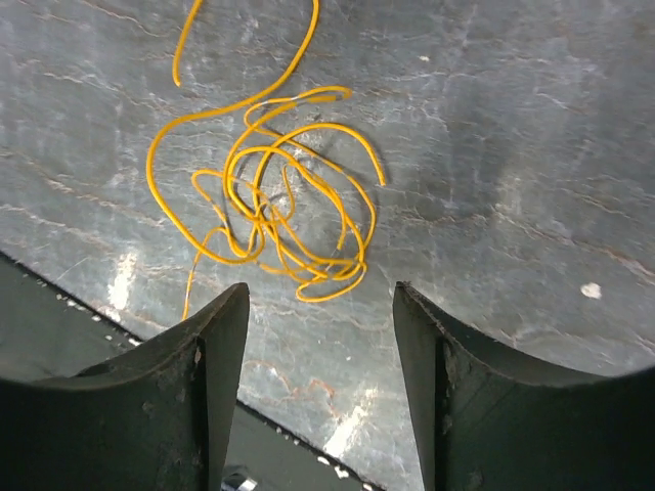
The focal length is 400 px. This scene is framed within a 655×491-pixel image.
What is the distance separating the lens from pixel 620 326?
15.9cm

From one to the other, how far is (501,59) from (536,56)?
0.01 m

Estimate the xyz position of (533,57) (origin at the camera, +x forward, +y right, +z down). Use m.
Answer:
(0.140, 0.074, -0.067)

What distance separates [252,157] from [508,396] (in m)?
0.15

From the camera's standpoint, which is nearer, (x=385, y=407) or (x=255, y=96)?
(x=255, y=96)

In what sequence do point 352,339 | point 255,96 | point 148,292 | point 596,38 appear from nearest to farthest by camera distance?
point 596,38
point 255,96
point 352,339
point 148,292

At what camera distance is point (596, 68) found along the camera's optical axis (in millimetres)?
136

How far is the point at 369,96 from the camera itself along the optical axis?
15.9cm

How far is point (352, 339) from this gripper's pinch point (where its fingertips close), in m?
0.06

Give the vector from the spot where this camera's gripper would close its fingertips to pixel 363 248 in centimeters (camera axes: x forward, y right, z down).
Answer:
(2.8, 1.9, -1.7)

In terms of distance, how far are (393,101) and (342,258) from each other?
7.0 centimetres

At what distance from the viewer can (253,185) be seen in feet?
0.60

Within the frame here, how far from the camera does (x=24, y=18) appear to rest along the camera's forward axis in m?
0.19

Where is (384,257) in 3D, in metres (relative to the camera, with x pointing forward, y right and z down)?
(0.178, 0.026, 0.005)

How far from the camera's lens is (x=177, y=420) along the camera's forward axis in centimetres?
7.4

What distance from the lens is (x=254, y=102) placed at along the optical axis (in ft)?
0.57

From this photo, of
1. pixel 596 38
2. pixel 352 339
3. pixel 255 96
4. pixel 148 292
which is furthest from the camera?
pixel 148 292

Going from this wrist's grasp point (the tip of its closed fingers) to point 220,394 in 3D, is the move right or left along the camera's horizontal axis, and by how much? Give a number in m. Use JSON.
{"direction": "left", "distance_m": 0.025}

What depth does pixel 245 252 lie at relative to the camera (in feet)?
0.64

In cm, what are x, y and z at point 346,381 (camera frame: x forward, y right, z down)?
(20.3, 1.0, 6.9)

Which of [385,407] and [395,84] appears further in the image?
[385,407]

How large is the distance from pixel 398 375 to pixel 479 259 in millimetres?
70

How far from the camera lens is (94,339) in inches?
9.62

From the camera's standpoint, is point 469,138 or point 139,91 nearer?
point 469,138

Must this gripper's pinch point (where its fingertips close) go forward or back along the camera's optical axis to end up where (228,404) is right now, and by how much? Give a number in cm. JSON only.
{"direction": "back", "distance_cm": 3.7}

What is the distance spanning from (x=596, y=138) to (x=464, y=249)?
6.1cm

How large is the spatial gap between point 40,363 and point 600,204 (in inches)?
12.90
